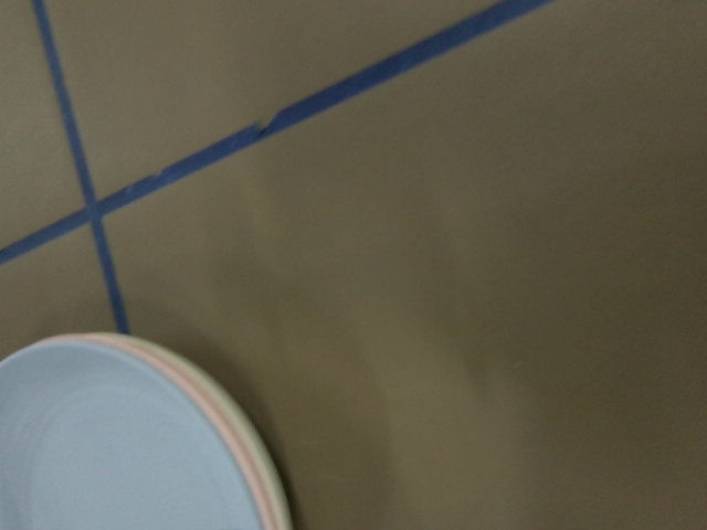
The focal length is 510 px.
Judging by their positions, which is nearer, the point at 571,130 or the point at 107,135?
the point at 571,130

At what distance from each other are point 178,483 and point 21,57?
0.286 m

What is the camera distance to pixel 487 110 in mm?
225

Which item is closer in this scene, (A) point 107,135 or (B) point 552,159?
(B) point 552,159

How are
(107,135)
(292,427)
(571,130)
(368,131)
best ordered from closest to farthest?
(571,130) < (368,131) < (292,427) < (107,135)

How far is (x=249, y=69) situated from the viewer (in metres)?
0.268

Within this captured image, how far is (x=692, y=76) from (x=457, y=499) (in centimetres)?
20.3

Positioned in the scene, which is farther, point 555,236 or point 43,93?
point 43,93

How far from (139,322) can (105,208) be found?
0.073 m

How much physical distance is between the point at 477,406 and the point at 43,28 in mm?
345

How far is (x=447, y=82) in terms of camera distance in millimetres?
230

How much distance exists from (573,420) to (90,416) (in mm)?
259

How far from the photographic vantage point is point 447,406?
0.235 metres

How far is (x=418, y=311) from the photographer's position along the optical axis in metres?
0.239

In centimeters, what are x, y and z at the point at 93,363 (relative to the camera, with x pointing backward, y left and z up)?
(-27.3, 14.0, -5.4)

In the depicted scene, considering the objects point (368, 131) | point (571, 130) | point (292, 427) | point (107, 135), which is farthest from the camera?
point (107, 135)

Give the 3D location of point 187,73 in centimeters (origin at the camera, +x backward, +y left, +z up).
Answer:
(-28.3, 9.3, 10.5)

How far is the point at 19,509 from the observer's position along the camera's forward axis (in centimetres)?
32.0

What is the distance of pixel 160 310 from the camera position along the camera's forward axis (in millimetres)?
295

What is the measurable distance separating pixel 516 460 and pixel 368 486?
0.240 ft

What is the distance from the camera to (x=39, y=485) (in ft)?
1.038

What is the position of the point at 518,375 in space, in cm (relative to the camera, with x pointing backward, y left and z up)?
(-22.4, -7.2, -4.9)

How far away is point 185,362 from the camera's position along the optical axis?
0.259 metres
